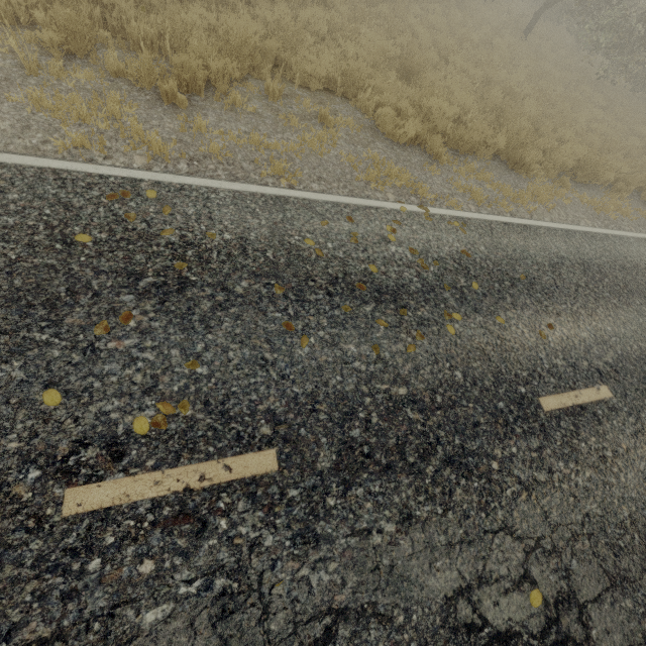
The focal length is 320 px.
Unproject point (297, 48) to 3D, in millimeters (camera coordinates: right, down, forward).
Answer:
(-582, -6198, 7305)

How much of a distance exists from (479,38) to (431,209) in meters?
13.3

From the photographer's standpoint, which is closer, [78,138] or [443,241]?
[78,138]

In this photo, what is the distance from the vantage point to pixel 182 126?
489 cm

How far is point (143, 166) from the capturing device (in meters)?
4.30

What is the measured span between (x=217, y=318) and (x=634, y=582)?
16.9 feet

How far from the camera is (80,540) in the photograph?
2.16m

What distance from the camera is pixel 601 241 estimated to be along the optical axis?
7.49 metres

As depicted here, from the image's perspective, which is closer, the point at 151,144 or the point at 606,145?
the point at 151,144

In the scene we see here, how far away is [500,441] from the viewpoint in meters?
3.66

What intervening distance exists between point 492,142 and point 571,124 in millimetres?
5071

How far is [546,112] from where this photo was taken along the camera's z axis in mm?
11336

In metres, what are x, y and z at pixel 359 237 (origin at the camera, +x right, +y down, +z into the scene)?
(0.54, -1.25, 4.74)

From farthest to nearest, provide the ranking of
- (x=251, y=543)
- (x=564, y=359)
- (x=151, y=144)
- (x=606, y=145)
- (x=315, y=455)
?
1. (x=606, y=145)
2. (x=564, y=359)
3. (x=151, y=144)
4. (x=315, y=455)
5. (x=251, y=543)

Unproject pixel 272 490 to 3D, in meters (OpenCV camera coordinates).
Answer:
(-0.42, 1.38, 2.68)

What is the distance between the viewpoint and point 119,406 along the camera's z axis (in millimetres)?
2627

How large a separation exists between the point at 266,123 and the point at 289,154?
85 centimetres

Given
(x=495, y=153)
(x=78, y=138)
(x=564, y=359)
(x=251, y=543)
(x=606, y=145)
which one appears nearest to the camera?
(x=251, y=543)

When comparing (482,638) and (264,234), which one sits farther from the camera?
(264,234)

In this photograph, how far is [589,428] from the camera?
423cm

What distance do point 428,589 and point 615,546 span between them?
2426 millimetres

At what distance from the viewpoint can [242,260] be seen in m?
3.81

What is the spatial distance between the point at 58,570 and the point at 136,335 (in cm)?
172
